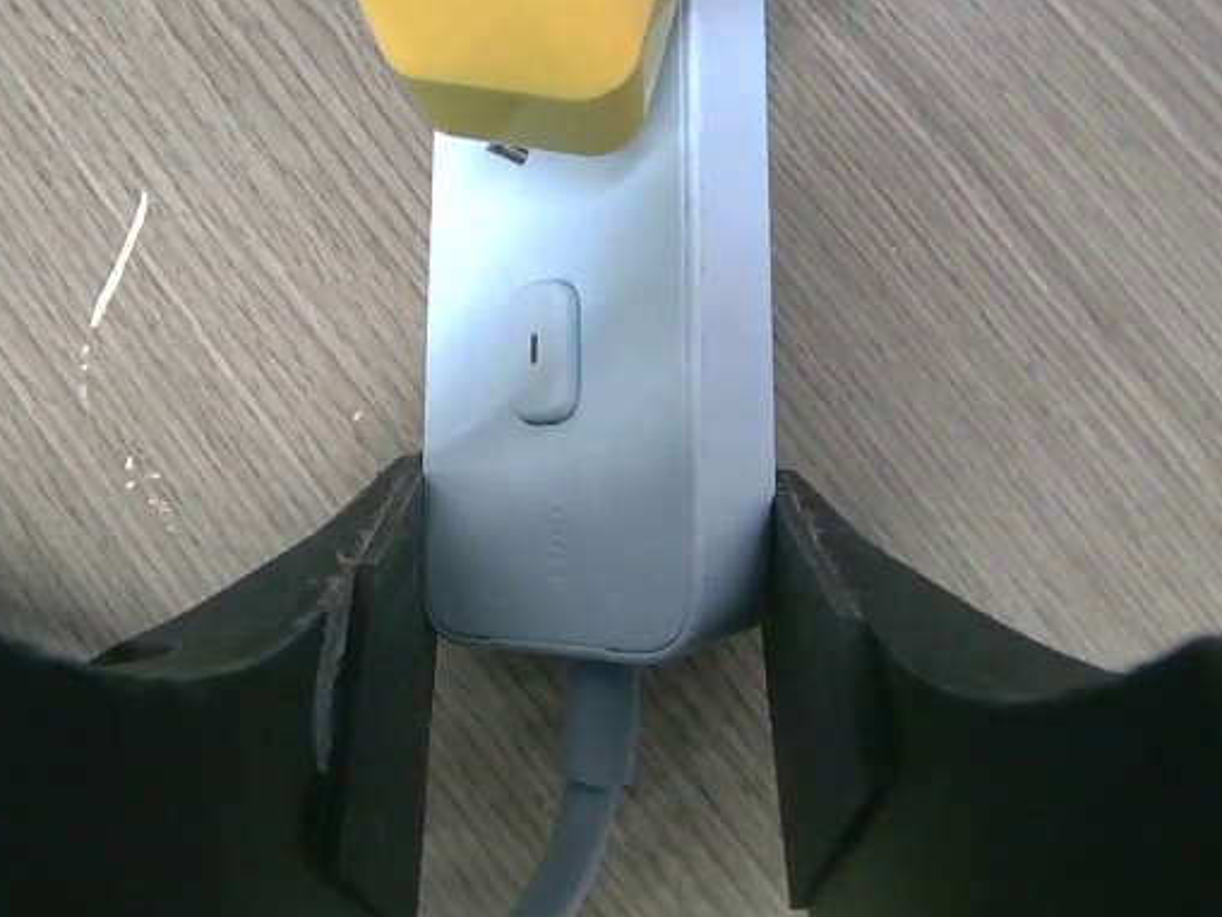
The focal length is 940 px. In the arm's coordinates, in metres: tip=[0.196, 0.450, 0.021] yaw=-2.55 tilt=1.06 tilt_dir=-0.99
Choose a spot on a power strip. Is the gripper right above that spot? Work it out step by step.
Power strip: pixel (601, 296)
Where the gripper would land: (610, 494)
Error right in the picture ≈ -0.001 m
Error up in the picture ≈ 0.024 m
Picture right, in the arm's axes = (cos(yaw), sin(yaw)) = (cos(-2.55), sin(-2.55)) = (-0.830, -0.558)
Picture up, in the arm's axes = (-sin(yaw), cos(yaw)) = (0.558, -0.830)
Move = error right × picture right + error up × picture up = -0.001 × (-0.830, -0.558) + 0.024 × (0.558, -0.830) = (0.014, -0.019) m
Goal = tip + move = (0.196, 0.450) + (0.014, -0.019) = (0.210, 0.431) m
Distance to move = √(0.014² + (-0.019)²) = 0.024 m
Lined up (within 0.02 m)? 0.024 ≥ 0.02, so no
